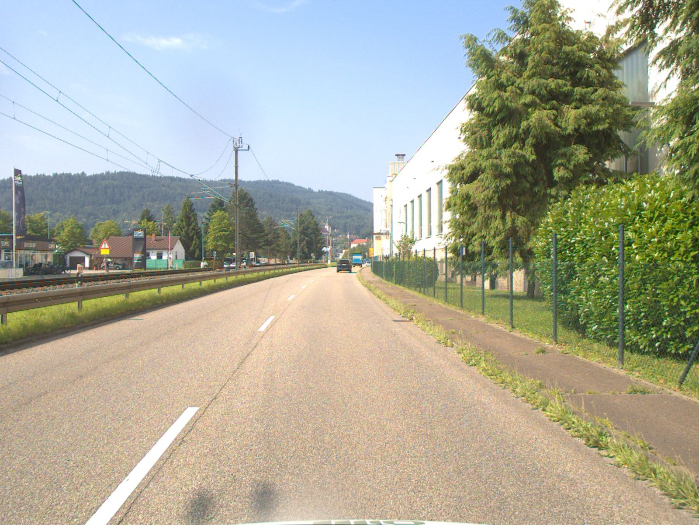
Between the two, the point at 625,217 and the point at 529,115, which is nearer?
the point at 625,217

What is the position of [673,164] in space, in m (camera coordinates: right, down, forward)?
(3.69, -1.07, 8.12)

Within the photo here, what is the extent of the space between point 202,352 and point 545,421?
250 inches

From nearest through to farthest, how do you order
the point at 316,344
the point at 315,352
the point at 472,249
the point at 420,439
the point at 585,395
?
the point at 420,439 < the point at 585,395 < the point at 315,352 < the point at 316,344 < the point at 472,249

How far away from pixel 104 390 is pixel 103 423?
1.70m

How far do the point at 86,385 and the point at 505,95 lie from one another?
13.0 meters

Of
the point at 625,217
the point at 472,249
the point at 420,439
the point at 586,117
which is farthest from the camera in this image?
the point at 472,249

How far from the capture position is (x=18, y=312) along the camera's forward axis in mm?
12949

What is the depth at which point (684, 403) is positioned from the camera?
735 cm

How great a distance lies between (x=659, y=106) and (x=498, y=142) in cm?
1044

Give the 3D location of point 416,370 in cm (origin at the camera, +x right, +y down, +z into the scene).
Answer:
(95, 147, 1010)

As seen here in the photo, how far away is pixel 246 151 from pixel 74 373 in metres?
55.4

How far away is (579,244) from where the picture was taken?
11.9 metres

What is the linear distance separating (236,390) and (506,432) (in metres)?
3.27

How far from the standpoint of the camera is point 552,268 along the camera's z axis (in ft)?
42.2

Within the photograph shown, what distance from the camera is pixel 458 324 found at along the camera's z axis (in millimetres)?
16478

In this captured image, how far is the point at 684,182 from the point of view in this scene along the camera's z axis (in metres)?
8.23

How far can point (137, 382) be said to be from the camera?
8840mm

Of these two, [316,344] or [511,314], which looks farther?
[511,314]

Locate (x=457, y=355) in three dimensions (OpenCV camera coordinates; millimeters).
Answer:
(1812, 1485, 11900)

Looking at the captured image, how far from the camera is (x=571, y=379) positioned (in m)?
8.88

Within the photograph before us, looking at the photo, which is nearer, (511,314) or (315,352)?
(315,352)

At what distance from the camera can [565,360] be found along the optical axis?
34.3 ft
